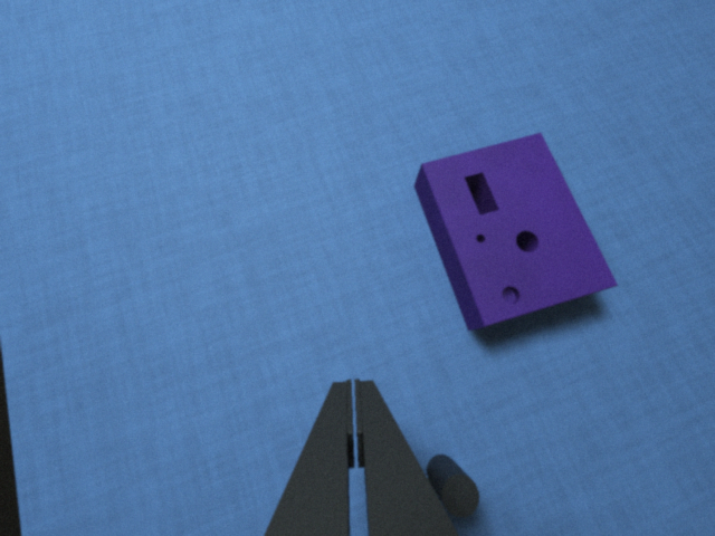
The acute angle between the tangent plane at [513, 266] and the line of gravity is 90°.
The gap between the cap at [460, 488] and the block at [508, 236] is 0.06 metres.
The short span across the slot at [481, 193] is 0.01 metres.
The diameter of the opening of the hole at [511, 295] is 0.01 metres.
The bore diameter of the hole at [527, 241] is 0.01 metres.
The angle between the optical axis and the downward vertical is 15°.
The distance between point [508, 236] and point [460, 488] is 0.12 metres.
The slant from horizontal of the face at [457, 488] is 0°.
